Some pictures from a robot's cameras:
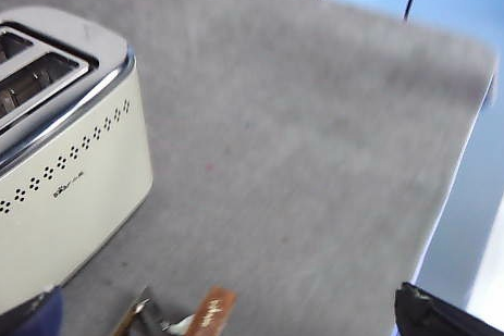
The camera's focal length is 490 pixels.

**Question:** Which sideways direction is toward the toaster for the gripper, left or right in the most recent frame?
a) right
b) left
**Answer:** b

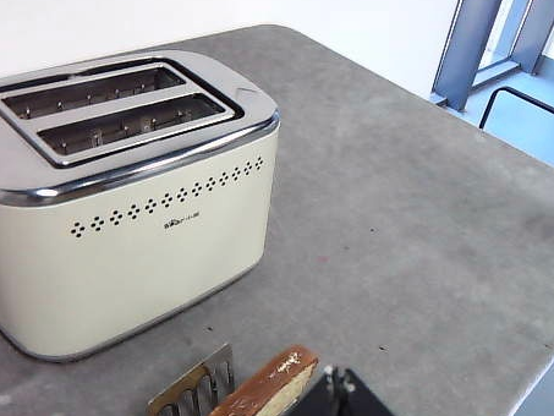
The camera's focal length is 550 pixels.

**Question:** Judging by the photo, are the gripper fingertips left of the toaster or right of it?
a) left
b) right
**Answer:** b

